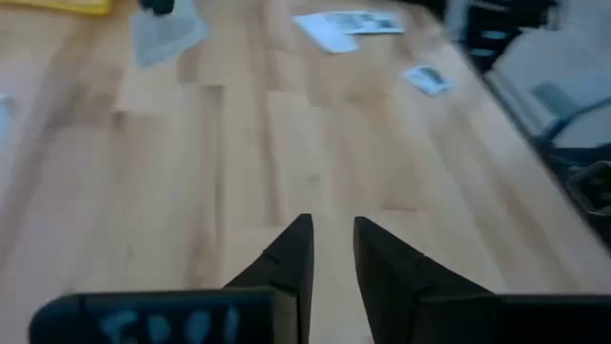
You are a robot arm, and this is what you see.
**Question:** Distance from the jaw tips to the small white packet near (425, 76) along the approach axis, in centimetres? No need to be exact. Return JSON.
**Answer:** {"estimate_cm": 33}

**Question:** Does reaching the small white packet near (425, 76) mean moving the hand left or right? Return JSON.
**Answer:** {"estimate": "right"}

